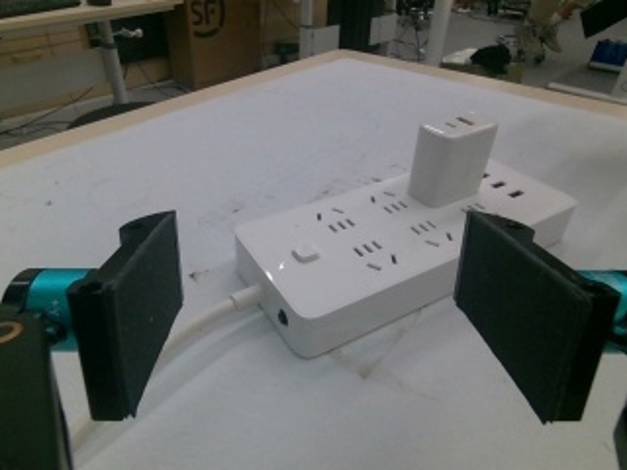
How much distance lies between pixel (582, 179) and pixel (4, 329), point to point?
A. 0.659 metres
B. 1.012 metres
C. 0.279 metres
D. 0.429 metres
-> D
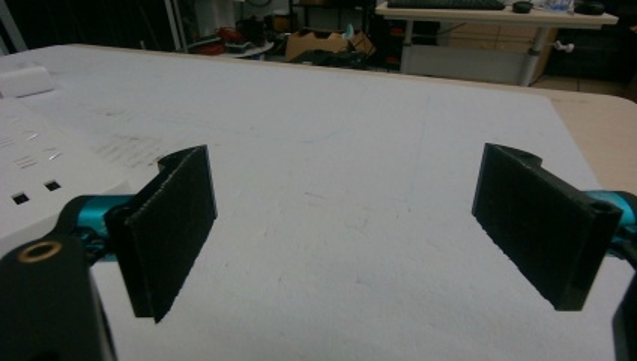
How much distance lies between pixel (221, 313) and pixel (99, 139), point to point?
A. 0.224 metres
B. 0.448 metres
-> A
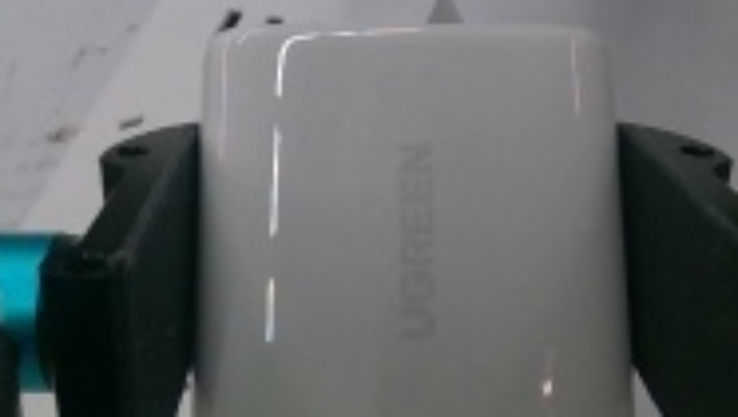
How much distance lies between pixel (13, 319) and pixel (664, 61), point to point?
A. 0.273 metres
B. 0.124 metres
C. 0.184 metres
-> C
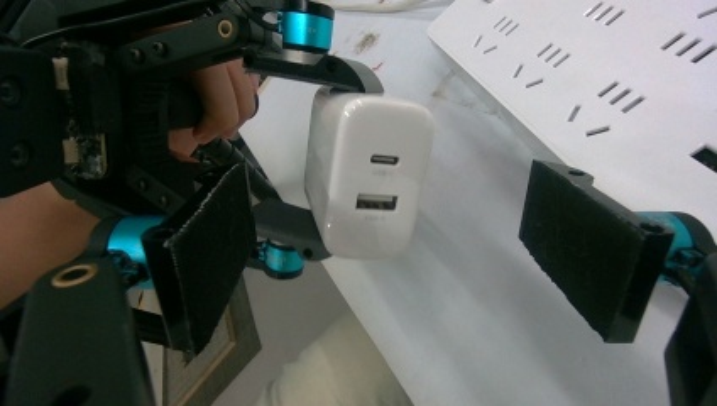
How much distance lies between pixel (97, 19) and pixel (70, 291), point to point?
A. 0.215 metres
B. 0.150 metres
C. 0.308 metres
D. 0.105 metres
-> D
